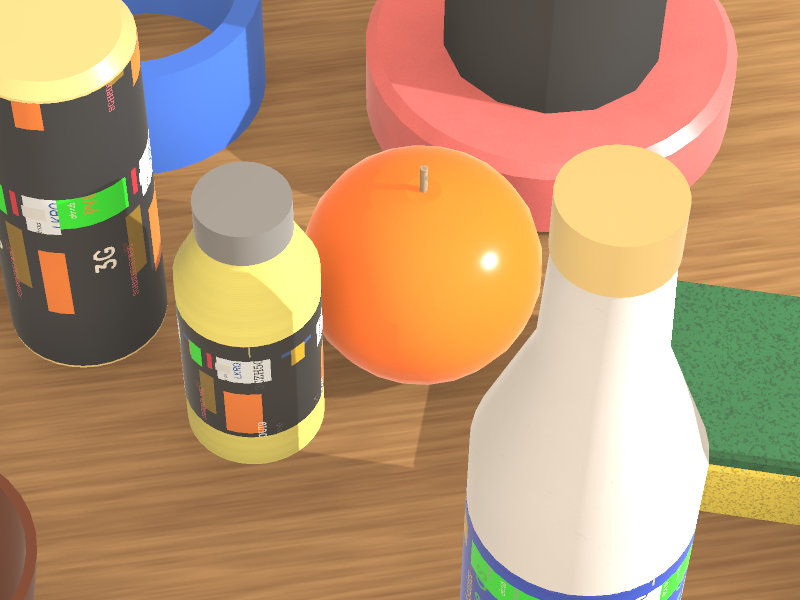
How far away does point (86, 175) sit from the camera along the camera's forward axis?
0.658 meters

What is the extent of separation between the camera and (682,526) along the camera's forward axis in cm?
53.8

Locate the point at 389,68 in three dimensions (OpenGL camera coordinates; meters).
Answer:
(-0.004, 0.082, -0.775)

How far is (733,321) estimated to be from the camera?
0.706 meters

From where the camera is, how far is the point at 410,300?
0.678m

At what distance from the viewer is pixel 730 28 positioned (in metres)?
0.793

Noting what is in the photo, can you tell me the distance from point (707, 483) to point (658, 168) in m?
0.227

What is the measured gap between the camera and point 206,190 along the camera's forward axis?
64.4 centimetres

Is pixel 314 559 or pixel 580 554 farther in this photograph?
pixel 314 559

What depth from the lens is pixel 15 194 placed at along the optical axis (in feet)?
2.183

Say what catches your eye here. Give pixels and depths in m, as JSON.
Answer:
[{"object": "can", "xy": [77, 183], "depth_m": 0.659}]

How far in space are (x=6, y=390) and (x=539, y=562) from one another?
25.3 cm

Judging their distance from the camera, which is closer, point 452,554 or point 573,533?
point 573,533

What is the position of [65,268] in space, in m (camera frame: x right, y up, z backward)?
(-0.106, 0.010, -0.688)

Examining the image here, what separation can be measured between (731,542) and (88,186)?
230mm

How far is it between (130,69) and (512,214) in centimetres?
13.2

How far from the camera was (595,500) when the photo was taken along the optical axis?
1.704 ft

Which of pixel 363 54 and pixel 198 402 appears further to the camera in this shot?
pixel 363 54
